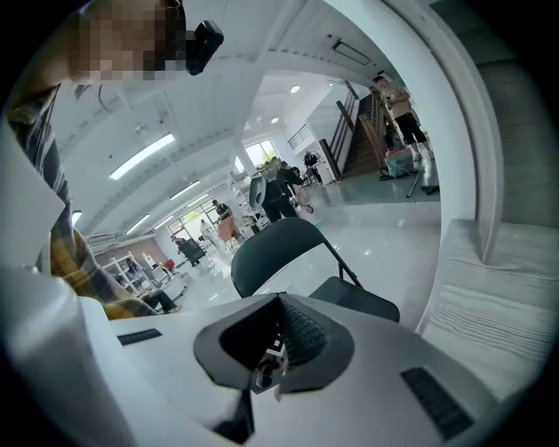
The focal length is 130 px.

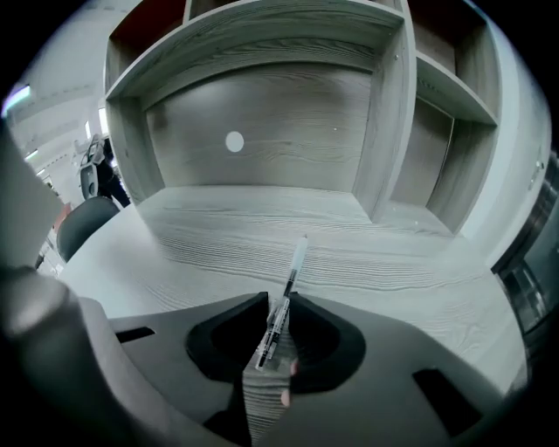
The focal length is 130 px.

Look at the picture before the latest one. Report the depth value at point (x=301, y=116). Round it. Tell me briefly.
Somewhere near 3.6 meters.
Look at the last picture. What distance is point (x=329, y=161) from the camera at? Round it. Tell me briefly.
Maybe 0.3 meters.
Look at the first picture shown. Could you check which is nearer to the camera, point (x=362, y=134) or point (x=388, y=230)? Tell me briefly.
Point (x=388, y=230), by the look of it.
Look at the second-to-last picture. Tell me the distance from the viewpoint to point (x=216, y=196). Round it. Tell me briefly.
Roughly 4.4 meters from the viewpoint.
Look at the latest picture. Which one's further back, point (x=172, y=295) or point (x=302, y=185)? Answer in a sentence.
Point (x=302, y=185) is further away.
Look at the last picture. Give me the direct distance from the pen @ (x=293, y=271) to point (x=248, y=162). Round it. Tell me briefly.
roughly 0.3 meters
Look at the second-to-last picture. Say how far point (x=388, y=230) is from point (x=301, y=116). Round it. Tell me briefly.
About 4.4 meters.
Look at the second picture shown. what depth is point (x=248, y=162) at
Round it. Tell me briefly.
Estimated at 0.3 meters.
